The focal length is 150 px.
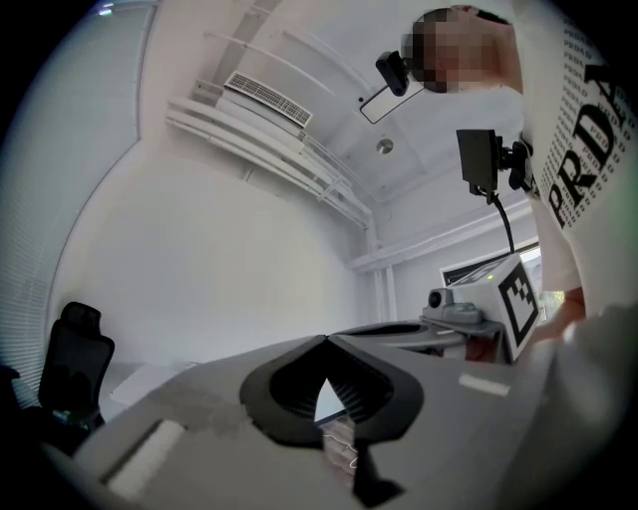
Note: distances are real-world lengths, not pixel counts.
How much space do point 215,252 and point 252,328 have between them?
81.3cm

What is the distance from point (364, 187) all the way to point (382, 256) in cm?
116.0

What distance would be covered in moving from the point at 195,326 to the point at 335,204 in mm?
2187

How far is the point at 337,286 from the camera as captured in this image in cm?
213.0

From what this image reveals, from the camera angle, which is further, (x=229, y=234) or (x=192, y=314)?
(x=229, y=234)

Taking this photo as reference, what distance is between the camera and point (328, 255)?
2.208 m

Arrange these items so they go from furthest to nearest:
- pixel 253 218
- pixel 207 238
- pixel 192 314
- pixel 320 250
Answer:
pixel 320 250
pixel 253 218
pixel 207 238
pixel 192 314

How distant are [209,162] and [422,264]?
3.118 metres

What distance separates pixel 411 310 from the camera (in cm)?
181.4

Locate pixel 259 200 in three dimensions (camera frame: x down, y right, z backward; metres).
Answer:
(-0.699, -0.765, -1.748)

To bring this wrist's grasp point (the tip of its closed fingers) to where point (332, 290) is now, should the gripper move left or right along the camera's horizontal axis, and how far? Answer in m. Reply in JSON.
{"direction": "right", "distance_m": 0.156}

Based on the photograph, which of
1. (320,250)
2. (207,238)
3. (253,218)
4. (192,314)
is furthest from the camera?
(320,250)

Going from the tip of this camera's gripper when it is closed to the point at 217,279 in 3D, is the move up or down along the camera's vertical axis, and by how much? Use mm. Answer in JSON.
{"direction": "down", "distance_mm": 162}

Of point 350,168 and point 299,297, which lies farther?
point 350,168

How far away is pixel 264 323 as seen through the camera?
137.5 cm

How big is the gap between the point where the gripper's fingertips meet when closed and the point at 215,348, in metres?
1.502

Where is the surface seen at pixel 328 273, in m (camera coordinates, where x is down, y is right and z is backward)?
(0.243, 0.110, -2.101)

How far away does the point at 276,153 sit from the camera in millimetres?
1571

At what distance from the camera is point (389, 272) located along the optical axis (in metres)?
2.103

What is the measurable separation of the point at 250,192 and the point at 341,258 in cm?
160.5

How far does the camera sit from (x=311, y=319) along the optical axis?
5.632 ft

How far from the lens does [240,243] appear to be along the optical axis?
146.4 cm

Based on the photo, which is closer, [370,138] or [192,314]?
[192,314]

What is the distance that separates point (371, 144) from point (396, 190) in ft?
3.047

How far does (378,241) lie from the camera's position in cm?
230.4

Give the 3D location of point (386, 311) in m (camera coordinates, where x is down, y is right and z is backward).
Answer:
(0.790, 0.938, -1.981)

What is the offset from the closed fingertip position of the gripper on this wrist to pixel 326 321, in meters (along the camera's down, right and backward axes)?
(0.782, 0.066, -1.726)
